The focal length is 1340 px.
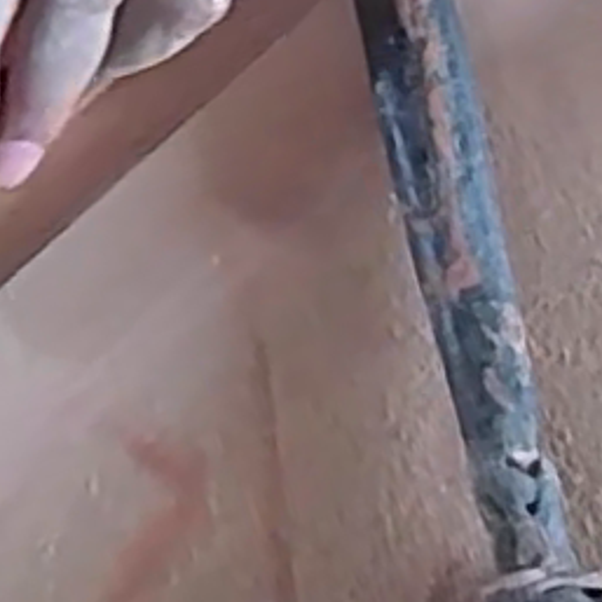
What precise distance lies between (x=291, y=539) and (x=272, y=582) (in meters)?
0.011

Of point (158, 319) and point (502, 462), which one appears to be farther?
point (158, 319)

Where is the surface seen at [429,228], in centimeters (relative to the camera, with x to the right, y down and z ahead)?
(3.2, -1.8, 32.7)

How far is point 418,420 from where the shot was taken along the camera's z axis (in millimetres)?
337

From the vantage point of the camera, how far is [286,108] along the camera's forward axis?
13.78 inches

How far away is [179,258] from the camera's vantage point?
13.62 inches

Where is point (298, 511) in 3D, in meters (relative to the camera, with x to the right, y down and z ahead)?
(0.000, 0.051, 0.334)

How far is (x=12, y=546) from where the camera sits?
334 millimetres

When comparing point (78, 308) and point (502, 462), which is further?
point (78, 308)

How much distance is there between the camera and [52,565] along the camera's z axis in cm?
33.4

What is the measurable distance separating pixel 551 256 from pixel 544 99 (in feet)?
0.145

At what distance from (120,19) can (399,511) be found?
137 millimetres

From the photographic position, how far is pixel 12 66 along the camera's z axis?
0.316 m

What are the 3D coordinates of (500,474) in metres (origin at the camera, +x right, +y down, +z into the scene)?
(0.046, 0.040, 0.312)

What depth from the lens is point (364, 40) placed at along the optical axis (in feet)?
1.146

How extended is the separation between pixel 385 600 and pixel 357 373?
0.180ft

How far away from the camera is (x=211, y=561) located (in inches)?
13.10

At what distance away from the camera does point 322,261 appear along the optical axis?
0.346 m
